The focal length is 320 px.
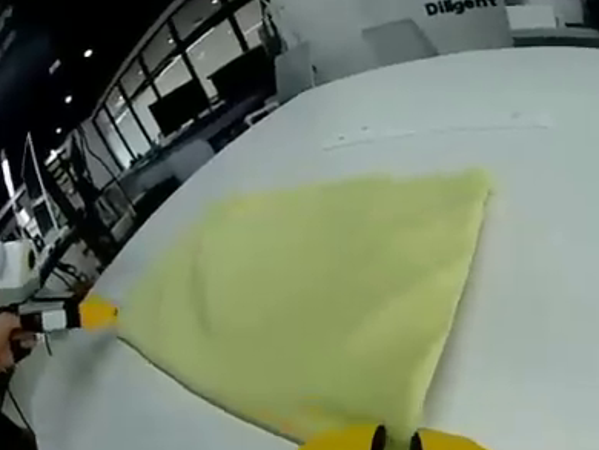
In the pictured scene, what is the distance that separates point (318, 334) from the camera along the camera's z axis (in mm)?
164

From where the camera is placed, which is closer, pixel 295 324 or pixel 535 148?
pixel 295 324

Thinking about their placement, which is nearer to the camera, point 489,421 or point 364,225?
point 489,421

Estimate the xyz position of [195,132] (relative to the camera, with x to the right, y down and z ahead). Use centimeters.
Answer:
(-77.6, -67.4, 221.5)

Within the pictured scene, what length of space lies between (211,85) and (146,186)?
1.79 m

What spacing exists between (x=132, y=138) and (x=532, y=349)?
637.0 cm

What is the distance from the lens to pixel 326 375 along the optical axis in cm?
14.2

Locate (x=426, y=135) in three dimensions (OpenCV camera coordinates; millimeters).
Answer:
(135, -104, 334)

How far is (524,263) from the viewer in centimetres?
14.3

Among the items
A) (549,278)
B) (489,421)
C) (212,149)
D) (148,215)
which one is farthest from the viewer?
(148,215)

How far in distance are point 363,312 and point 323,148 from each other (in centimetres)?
32.5

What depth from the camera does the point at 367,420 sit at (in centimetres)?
11.4

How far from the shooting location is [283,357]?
167 mm

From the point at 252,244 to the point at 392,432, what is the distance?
0.681 feet

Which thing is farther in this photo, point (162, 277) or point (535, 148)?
point (162, 277)

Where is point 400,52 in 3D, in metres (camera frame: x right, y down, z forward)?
(0.508, -1.037, 1.659)

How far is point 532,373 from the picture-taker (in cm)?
9.7

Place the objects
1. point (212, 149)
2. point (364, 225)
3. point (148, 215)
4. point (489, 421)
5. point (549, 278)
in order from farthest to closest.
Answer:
point (148, 215) > point (212, 149) > point (364, 225) > point (549, 278) > point (489, 421)

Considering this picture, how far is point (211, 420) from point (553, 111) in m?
0.43

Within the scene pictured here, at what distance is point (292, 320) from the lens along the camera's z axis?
185mm

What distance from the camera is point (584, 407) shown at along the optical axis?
2.84 inches

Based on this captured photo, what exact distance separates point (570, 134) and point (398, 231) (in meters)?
0.21

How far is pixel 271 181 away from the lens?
0.43 meters
